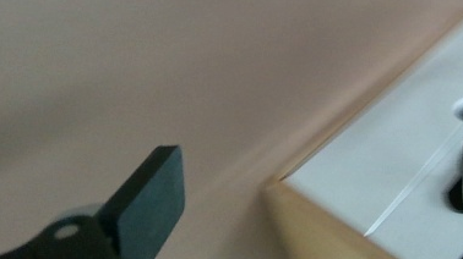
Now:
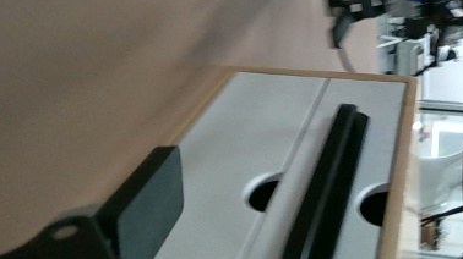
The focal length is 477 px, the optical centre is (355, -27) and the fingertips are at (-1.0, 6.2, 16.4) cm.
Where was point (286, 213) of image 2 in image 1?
out of view
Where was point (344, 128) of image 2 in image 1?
out of view
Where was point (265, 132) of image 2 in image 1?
out of view
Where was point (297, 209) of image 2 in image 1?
out of view
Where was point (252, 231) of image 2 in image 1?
[454, 133]
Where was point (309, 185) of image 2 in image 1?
out of view
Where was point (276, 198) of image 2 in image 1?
out of view
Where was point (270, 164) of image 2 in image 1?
out of view
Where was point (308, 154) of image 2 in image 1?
out of view
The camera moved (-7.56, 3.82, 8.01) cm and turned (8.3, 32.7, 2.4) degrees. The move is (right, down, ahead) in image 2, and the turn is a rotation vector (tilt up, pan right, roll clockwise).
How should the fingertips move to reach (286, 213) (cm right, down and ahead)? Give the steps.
Match in image 1: out of view, so can't triangulate
Estimated depth ≈ 32.2 cm
Right of the camera ≈ -4.7 cm
Down from the camera ≈ 16.4 cm
Offset = (right, down, depth) − fingertips = (-4.7, 16.4, 32.2) − (-1.0, 6.2, 16.4) = (-3.7, 10.2, 15.8) cm
Between the fingers? no
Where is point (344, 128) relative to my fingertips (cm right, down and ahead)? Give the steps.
Match in image 1: out of view, so can't triangulate
Estimated depth ≈ 38.3 cm
Right of the camera ≈ -0.9 cm
Down from the camera ≈ 12.6 cm
Offset = (right, down, depth) − fingertips = (-0.9, 12.6, 38.3) − (-1.0, 6.2, 16.4) = (0.1, 6.4, 21.9) cm
Between the fingers? no
